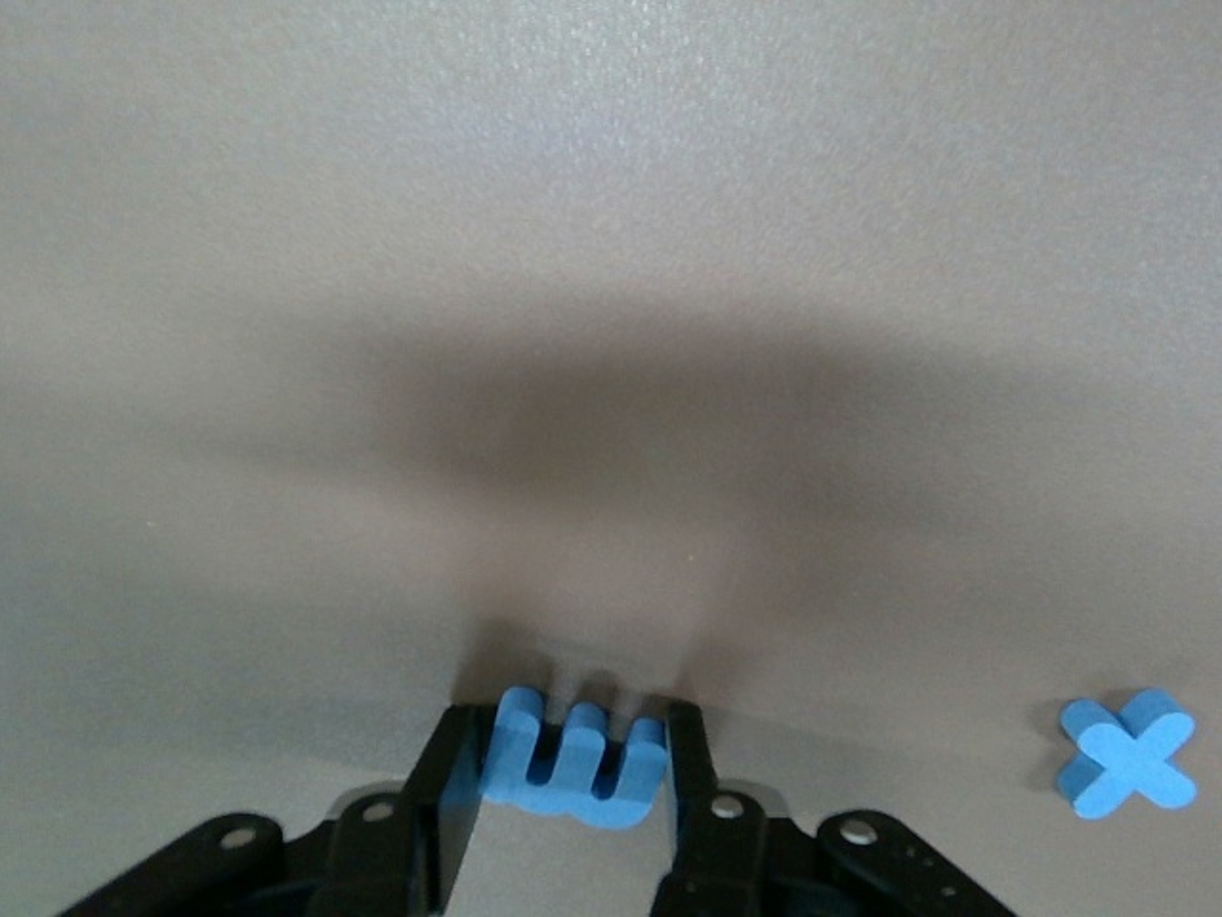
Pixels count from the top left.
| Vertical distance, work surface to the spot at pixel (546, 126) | 0.0 centimeters |
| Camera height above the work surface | 12.9 centimeters |
